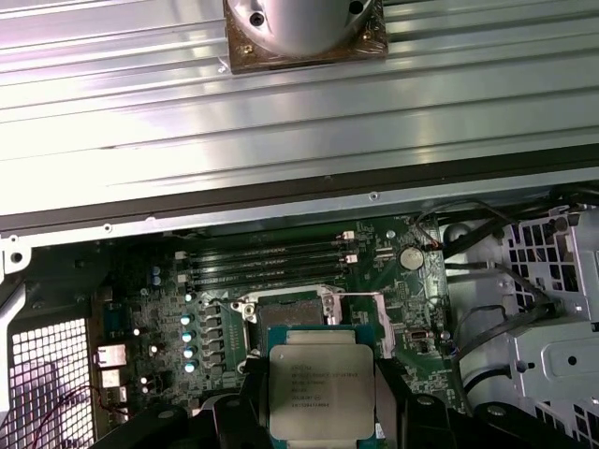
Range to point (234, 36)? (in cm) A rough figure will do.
37 centimeters
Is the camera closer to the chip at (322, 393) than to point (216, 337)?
Yes
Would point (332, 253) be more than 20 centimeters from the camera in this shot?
Yes
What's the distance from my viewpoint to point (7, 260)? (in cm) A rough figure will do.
19 centimeters
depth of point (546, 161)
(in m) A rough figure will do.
0.19 meters
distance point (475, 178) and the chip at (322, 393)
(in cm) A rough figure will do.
13 centimeters
